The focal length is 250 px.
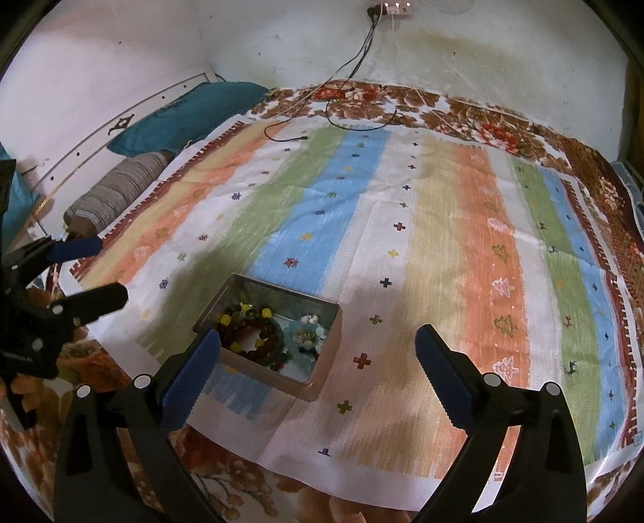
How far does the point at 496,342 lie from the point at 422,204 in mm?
276

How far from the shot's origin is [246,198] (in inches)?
18.82

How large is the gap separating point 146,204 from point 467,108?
109.4 cm

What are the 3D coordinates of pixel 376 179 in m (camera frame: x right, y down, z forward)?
(0.114, -0.174, 0.488)

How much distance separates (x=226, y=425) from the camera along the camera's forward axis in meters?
0.204

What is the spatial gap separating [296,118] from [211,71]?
2.470 feet

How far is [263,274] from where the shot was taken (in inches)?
14.16

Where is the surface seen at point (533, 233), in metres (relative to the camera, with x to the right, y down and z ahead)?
(0.427, -0.059, 0.361)

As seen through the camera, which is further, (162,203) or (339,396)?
(162,203)

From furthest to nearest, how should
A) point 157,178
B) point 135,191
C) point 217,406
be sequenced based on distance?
point 157,178 → point 135,191 → point 217,406

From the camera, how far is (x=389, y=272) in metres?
0.338

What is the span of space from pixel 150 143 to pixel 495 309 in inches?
41.99

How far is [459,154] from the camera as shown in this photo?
1.807 feet

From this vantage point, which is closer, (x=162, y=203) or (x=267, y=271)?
(x=267, y=271)

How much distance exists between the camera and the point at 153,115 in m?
0.708

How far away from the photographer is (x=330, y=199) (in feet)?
1.500

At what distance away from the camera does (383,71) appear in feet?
2.499

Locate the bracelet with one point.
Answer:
(258, 330)

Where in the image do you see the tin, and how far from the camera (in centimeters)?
(278, 380), 20.8 centimeters
